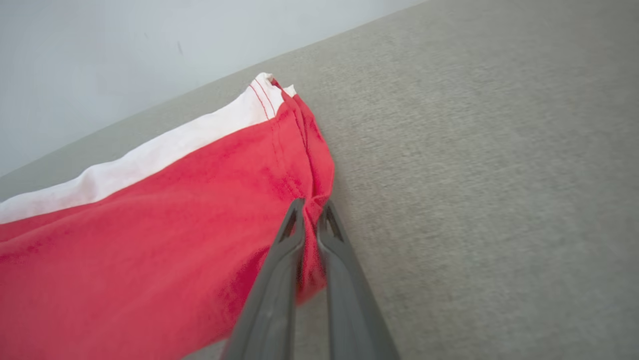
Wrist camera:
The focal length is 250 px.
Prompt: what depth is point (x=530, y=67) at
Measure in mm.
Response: Roughly 147mm.

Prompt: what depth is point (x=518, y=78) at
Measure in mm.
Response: Roughly 145mm.

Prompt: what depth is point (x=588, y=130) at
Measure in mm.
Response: Roughly 116mm.

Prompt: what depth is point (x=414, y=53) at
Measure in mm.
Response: Roughly 186mm.

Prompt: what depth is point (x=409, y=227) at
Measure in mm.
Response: Roughly 116mm.

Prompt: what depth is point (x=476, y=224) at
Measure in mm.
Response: Roughly 108mm.

